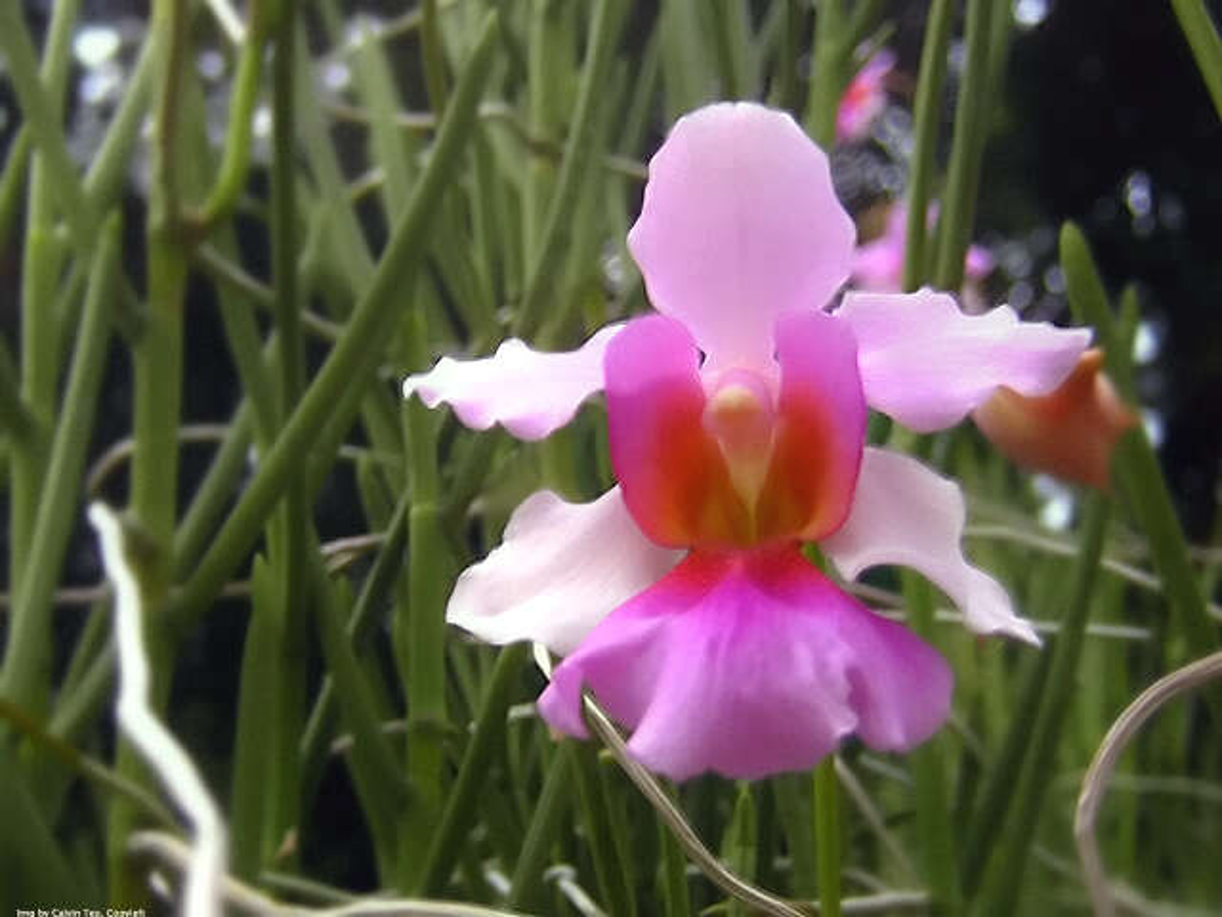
Question: Determine the physical width of the orange flower part. Answer in inches. Number only.
Answer: 0.6

Question: Determine the physical width of the white petal edge @ x=951, y=354. Answer in inches. Number only.
Answer: 0.5

Question: Determine the physical width of the orchid flower @ x=743, y=470. Answer in inches. Number only.
Answer: 2.3

Question: Determine the physical width of the green stem @ x=352, y=339. Answer in inches. Number only.
Answer: 0.2

Question: What's the real length of the pink orchid petal @ x=749, y=671, longest dimension? Answer in inches. Number only.
Answer: 1.3

Question: Now find how far the white petal edge @ x=951, y=354 is from the orange flower part @ x=1062, y=425. Answer in inches. Number only.
Answer: 2.0

Question: If you measured straight from the green stem @ x=352, y=339 to the orchid flower center @ x=743, y=428 with a ruler, what would you get? Answer in inches. Number only.
Answer: 2.5

